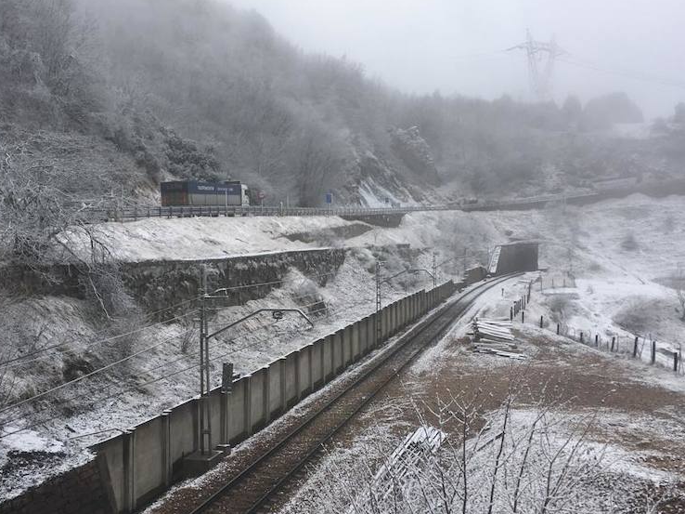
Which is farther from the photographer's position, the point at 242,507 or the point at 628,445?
the point at 628,445

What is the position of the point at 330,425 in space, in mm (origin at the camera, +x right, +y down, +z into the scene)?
(-476, 6716, 23888)

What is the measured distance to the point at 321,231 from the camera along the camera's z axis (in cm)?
6272

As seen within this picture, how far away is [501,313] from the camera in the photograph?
55.3 m

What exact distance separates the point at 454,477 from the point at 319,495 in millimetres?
6674

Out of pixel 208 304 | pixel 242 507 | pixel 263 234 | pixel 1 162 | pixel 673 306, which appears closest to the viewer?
pixel 242 507

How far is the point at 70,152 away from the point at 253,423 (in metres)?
24.8

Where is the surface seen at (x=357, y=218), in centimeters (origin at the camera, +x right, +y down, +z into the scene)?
(196, -498, 7897)

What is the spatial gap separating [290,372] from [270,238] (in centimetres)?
2444

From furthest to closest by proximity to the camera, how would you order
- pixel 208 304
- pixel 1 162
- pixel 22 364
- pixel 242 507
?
1. pixel 208 304
2. pixel 1 162
3. pixel 22 364
4. pixel 242 507

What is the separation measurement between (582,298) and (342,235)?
98.4 ft

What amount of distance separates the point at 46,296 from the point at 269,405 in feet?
34.9

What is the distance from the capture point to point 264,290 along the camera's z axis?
41.2m

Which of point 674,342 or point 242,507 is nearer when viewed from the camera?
point 242,507

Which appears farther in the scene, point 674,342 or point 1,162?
point 674,342

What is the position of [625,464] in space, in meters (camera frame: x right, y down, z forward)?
(8.62, 6.33, 18.63)

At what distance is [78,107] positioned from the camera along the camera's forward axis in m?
54.6

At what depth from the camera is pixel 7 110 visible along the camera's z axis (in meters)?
46.2

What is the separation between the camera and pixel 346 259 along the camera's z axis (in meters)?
61.0

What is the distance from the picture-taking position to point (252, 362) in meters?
31.4

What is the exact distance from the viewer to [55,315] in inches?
953

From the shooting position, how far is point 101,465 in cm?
1694

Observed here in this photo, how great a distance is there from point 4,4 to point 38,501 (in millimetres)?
54501
